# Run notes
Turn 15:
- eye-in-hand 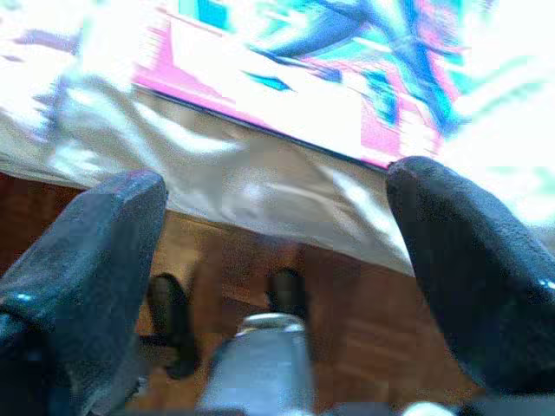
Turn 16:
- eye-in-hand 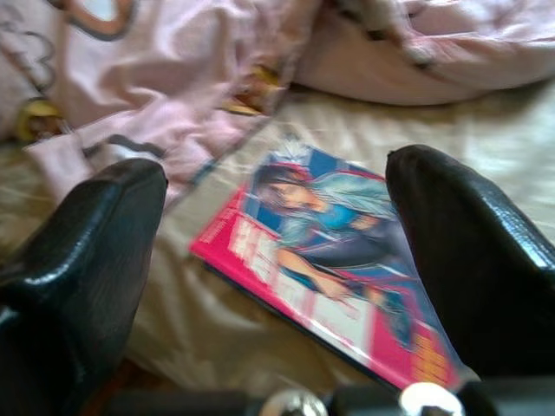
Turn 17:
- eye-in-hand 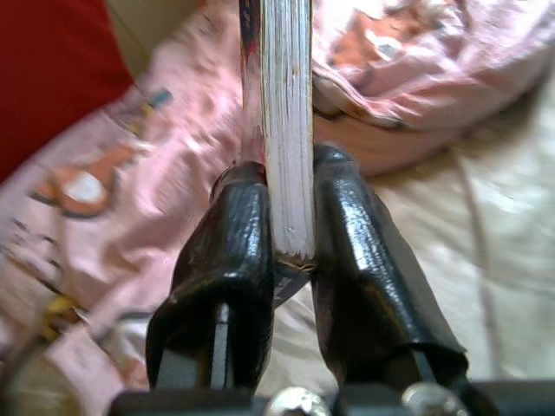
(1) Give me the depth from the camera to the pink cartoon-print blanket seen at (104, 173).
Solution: 16.9 inches.
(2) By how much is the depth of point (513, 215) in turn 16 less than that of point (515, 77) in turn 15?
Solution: 6.6 inches.
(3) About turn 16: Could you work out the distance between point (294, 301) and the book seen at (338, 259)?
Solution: 1.9 inches.
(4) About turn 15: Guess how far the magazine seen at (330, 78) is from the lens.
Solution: 9.2 inches.
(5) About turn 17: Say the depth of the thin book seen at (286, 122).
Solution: 2.8 inches.
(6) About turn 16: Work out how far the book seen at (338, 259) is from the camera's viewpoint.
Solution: 10.6 inches.
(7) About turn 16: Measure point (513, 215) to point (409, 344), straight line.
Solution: 7.8 inches.
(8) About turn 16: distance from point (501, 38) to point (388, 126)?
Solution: 6.5 inches.
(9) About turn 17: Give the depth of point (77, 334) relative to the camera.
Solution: 12.5 inches.
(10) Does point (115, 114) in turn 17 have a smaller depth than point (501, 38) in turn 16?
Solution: No.
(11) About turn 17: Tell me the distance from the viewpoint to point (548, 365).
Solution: 8.1 inches.
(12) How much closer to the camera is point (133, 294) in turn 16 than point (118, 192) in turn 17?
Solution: 13.0 inches.
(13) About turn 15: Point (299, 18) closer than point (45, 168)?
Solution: Yes.
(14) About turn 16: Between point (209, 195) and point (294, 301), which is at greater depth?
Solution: Point (209, 195).
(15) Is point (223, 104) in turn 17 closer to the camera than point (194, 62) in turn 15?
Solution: No.
